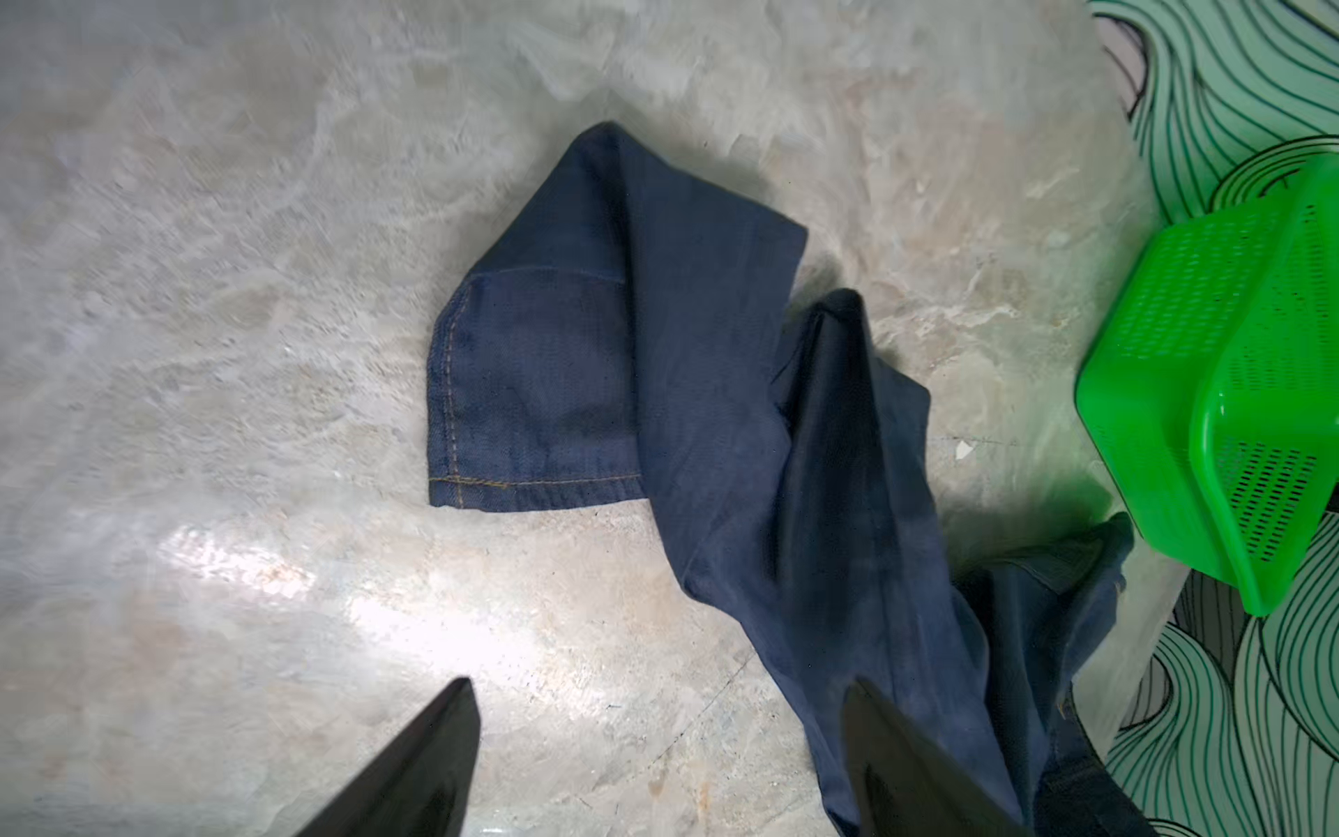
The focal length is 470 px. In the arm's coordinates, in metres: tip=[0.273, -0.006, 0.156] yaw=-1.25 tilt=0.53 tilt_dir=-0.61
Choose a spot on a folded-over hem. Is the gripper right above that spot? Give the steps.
Folded-over hem: at (528, 405)
Going straight down, the gripper lands at: (523, 496)
Gap right in the image ≈ 0.004 m
Gap up in the image ≈ 0.041 m
Image right, in the arm's axes = (cos(yaw), sin(yaw)) = (cos(-1.25), sin(-1.25)) = (0.315, -0.949)
Image up, in the arm's axes = (-sin(yaw), cos(yaw)) = (0.949, 0.315)
Move = gap right × image right + gap up × image up = 0.004 × (0.315, -0.949) + 0.041 × (0.949, 0.315) = (0.040, 0.009) m
Target = tip + move = (0.273, -0.006) + (0.040, 0.009) = (0.313, 0.003) m
Length of the move = √(0.040² + 0.009²) = 0.041 m
Lined up (within 0.02 m)? 0.041 ≥ 0.02, so no
